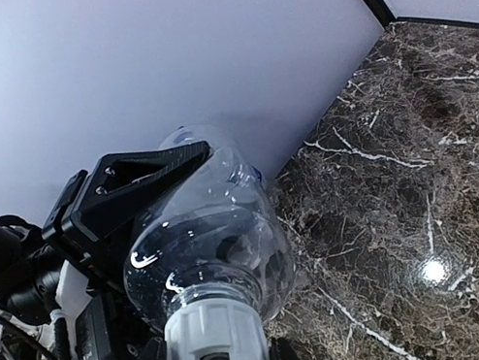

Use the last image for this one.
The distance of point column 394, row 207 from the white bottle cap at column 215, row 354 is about 423 mm.
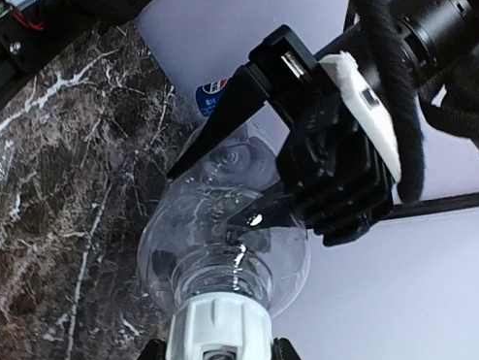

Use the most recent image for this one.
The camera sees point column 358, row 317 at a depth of 706 mm.
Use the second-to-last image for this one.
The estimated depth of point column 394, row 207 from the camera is 438 mm.
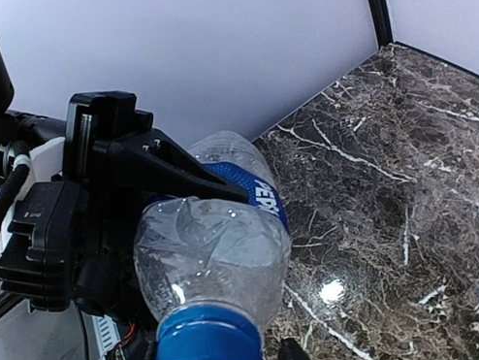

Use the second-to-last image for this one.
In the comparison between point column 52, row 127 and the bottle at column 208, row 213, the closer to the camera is the bottle at column 208, row 213.
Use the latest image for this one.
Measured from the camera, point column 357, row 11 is 646 mm away.
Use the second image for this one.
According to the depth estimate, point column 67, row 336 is 326 mm from the camera.
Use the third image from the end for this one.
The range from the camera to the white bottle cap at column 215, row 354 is 82 mm.
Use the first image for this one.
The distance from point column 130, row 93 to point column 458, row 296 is 584 mm.
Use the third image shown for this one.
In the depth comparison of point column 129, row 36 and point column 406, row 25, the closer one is point column 129, row 36.
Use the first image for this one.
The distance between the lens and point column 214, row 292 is 101 mm.
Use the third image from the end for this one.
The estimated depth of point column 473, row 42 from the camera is 442 mm.
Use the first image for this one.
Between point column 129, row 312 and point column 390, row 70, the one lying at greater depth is point column 390, row 70.
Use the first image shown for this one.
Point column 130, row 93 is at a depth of 558 mm.
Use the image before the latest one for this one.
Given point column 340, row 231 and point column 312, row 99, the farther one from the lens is point column 312, row 99.
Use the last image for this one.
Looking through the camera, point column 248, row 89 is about 627 mm away.
